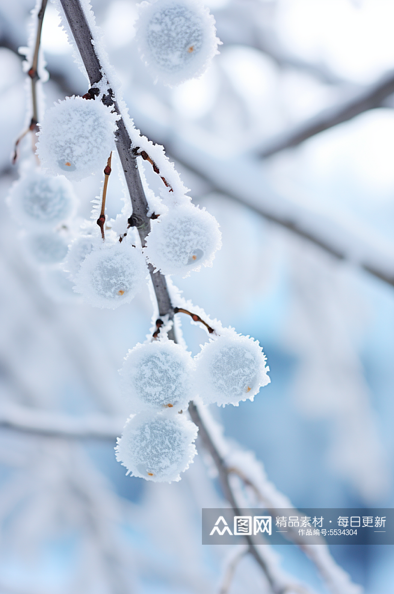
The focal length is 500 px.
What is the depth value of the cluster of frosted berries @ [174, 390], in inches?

2.6 in

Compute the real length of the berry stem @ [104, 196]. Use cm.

1.2 cm

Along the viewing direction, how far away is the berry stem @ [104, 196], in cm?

6.7 cm

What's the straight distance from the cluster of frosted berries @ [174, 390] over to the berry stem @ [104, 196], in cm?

2.7 cm

